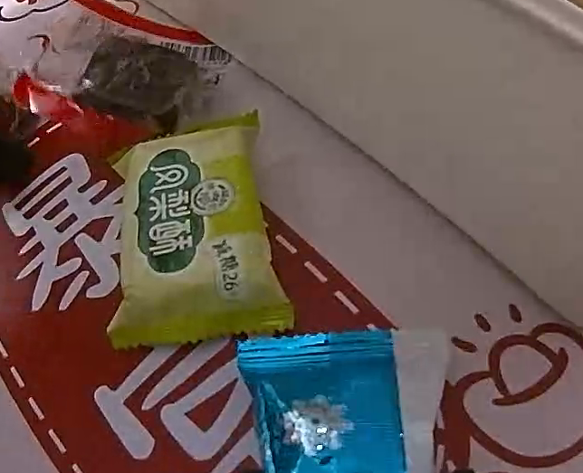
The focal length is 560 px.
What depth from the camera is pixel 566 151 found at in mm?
97

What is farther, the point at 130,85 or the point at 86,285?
the point at 130,85

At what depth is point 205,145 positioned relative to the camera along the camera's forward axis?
0.167 meters

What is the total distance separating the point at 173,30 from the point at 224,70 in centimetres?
4.0

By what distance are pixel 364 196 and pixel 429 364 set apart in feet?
0.217

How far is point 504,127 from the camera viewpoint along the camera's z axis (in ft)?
0.359

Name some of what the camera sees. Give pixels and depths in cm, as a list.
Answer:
- white bin [447,99]: 12.1 cm
- green packet [195,234]: 14.8 cm

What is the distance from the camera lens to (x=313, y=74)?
0.171 m

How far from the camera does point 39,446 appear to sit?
135 mm

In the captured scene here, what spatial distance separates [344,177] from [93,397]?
0.101 m

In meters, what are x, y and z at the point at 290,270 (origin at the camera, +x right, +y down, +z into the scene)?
(0.000, 0.010, 0.158)

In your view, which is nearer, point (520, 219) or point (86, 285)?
point (520, 219)

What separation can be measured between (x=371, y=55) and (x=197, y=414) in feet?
0.334

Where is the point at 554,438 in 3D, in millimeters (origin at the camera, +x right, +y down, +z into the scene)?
(65, 49, 119)

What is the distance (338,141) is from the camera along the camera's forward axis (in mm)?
186

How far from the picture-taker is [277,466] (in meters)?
0.103

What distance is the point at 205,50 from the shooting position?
22.8 cm
